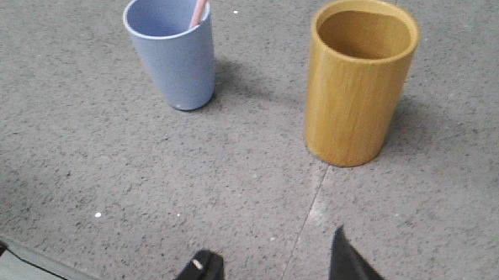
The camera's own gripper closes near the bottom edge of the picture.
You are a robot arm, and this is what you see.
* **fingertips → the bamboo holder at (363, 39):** 29.4 centimetres
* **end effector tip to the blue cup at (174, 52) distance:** 30.0 centimetres
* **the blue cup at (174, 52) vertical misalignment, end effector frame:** up by 3.4 centimetres
